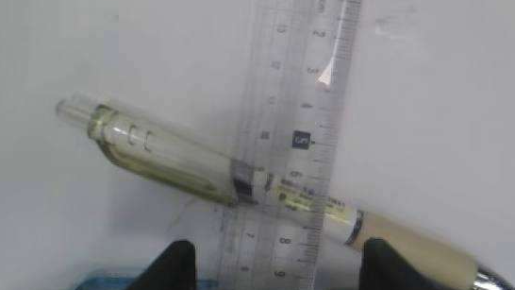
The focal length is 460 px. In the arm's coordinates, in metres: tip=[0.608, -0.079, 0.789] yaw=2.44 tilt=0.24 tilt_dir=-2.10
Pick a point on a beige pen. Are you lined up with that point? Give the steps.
Beige pen: pixel (157, 151)
Going straight down, the gripper lands at: (281, 242)
Error right in the picture: about -0.038 m
Error up in the picture: about 0.028 m
Picture right, in the arm's axes = (cos(yaw), sin(yaw)) = (cos(2.44), sin(2.44)) = (-0.764, 0.645)
Picture up, in the arm's axes = (-sin(yaw), cos(yaw)) = (-0.645, -0.764)
Move = error right * picture right + error up * picture up = -0.038 * (-0.764, 0.645) + 0.028 * (-0.645, -0.764) = (0.011, -0.046) m
Target = tip + move = (0.608, -0.079) + (0.011, -0.046) = (0.619, -0.125) m
Distance to move = sqrt(0.011^2 + (-0.046)^2) = 0.047 m
Lined up (within 0.02 m)? 0.047 >= 0.02, so no
